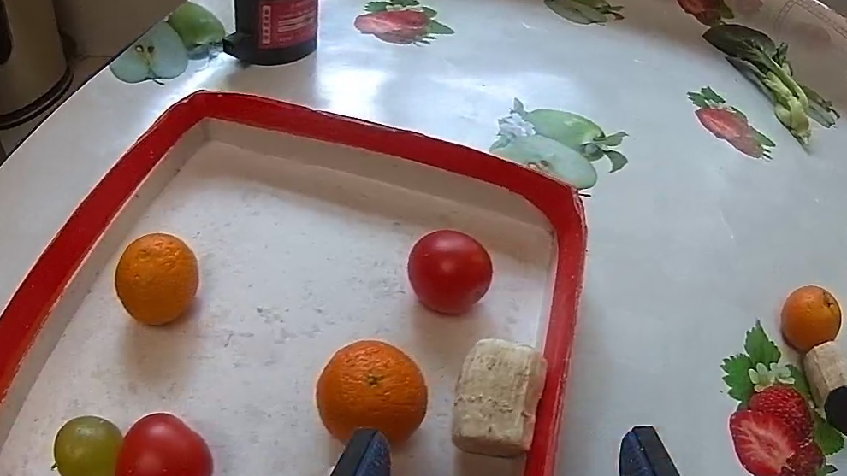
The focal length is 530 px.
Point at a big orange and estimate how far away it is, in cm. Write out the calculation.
Location: (370, 384)
Endpoints: (315, 388), (427, 393)
Size in the image = √((427 − 315)² + (393 − 388)²) = 112 px
Real size ≈ 3.5 cm
Depth = focal length × real size / size in the image = 530 × 3.5 / 112 = 16.6 cm
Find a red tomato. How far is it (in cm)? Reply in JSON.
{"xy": [161, 461], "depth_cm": 12.9}
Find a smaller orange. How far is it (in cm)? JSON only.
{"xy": [156, 272], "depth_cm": 16.2}
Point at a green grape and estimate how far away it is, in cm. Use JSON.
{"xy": [90, 442], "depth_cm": 12.7}
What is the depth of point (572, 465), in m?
0.190
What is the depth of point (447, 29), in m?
0.363
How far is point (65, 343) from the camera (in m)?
0.161
